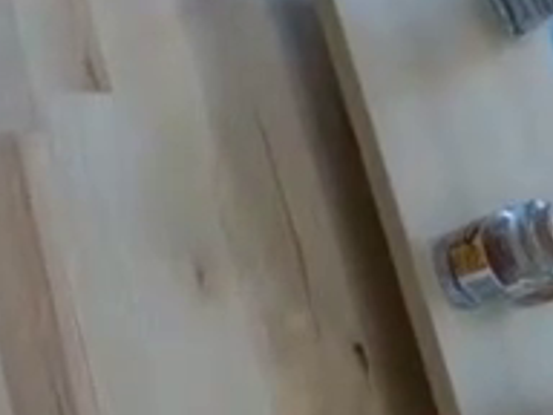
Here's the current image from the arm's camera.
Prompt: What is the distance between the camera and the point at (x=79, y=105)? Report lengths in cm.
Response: Approx. 42.0 centimetres.

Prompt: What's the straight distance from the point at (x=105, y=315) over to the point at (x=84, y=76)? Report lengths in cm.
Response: Approx. 11.4 centimetres.

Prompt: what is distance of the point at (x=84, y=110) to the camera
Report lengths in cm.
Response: Approx. 42.1 centimetres.

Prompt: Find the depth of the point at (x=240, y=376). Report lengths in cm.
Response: Approx. 42.6 centimetres.

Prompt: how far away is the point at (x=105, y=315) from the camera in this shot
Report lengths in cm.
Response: Approx. 38.8 centimetres.

